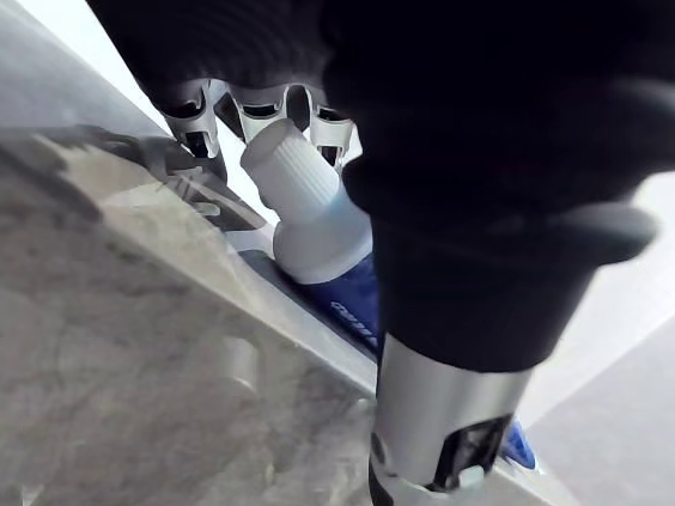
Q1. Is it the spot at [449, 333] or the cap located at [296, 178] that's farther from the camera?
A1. The cap located at [296, 178], by depth.

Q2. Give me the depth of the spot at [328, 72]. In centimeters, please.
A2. I'd say 6.0 centimeters.

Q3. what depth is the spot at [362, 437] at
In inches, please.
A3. Its depth is about 4.0 inches.

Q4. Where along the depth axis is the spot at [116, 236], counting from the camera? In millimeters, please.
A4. 64 millimeters.

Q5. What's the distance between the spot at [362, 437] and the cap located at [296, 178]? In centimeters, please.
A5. 8.1 centimeters or so.

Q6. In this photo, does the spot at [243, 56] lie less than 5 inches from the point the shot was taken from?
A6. yes

